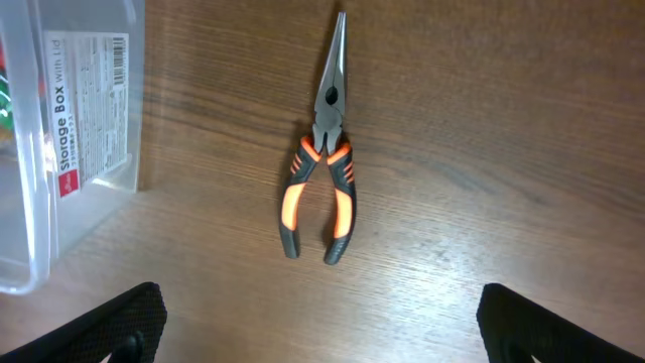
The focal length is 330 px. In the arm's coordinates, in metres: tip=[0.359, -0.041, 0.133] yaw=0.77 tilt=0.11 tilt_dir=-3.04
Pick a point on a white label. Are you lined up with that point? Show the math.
White label: pixel (86, 54)
Going straight down, the gripper lands at: (337, 166)
Gap right in the picture ≈ -0.126 m
Gap up in the picture ≈ 0.067 m
Picture right, in the arm's axes = (cos(yaw), sin(yaw)) = (cos(0.77), sin(0.77)) = (0.718, 0.696)
Picture up, in the arm's axes = (-sin(yaw), cos(yaw)) = (-0.696, 0.718)
Move = gap right · picture right + gap up · picture up = -0.126 · (0.718, 0.696) + 0.067 · (-0.696, 0.718) = (-0.137, -0.040) m
Goal = tip + move = (0.359, -0.041) + (-0.137, -0.040) = (0.222, -0.081) m
Length of the move = √((-0.137)² + (-0.040)²) = 0.143 m
Lined up (within 0.02 m)? 0.143 ≥ 0.02, so no
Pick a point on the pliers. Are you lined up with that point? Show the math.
Pliers: pixel (328, 137)
Going straight down, the gripper lands at: (337, 166)
Gap right in the picture ≈ -0.007 m
Gap up in the picture ≈ 0.018 m
Picture right, in the arm's axes = (cos(yaw), sin(yaw)) = (cos(0.77), sin(0.77)) = (0.718, 0.696)
Picture up, in the arm's axes = (-sin(yaw), cos(yaw)) = (-0.696, 0.718)
Move = gap right · picture right + gap up · picture up = -0.007 · (0.718, 0.696) + 0.018 · (-0.696, 0.718) = (-0.018, 0.008) m
Goal = tip + move = (0.359, -0.041) + (-0.018, 0.008) = (0.341, -0.033) m
Length of the move = √((-0.018)² + 0.008²) = 0.01970 m
Lined up (within 0.02 m)? 0.01970 < 0.02, so yes
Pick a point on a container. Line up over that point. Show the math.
Container: pixel (71, 39)
Going straight down, the gripper lands at: (337, 166)
Gap right in the picture ≈ -0.123 m
Gap up in the picture ≈ 0.074 m
Picture right, in the arm's axes = (cos(yaw), sin(yaw)) = (cos(0.77), sin(0.77)) = (0.718, 0.696)
Picture up, in the arm's axes = (-sin(yaw), cos(yaw)) = (-0.696, 0.718)
Move = gap right · picture right + gap up · picture up = -0.123 · (0.718, 0.696) + 0.074 · (-0.696, 0.718) = (-0.140, -0.032) m
Goal = tip + move = (0.359, -0.041) + (-0.140, -0.032) = (0.219, -0.073) m
Length of the move = √((-0.140)² + (-0.032)²) = 0.144 m
Lined up before moving (within 0.02 m)? 0.144 ≥ 0.02, so no
